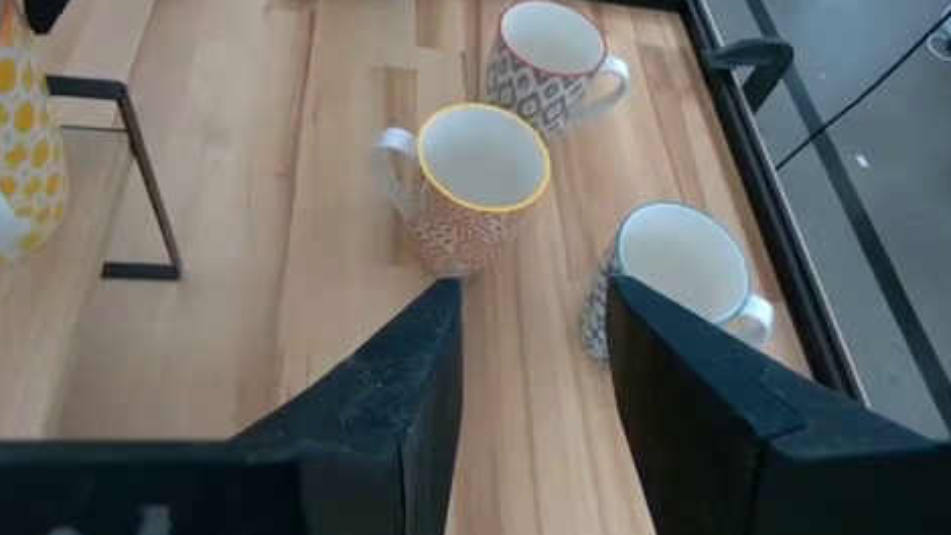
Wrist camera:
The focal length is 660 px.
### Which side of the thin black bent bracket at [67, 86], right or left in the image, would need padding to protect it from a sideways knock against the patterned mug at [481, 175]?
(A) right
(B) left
(A)

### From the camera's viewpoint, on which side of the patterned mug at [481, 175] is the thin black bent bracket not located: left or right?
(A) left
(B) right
(B)

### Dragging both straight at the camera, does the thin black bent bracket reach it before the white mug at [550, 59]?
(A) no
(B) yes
(B)

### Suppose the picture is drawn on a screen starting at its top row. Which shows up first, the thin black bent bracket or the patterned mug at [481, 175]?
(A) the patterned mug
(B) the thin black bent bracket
(B)

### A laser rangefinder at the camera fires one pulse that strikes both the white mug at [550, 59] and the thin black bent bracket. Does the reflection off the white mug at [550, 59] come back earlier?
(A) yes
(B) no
(B)

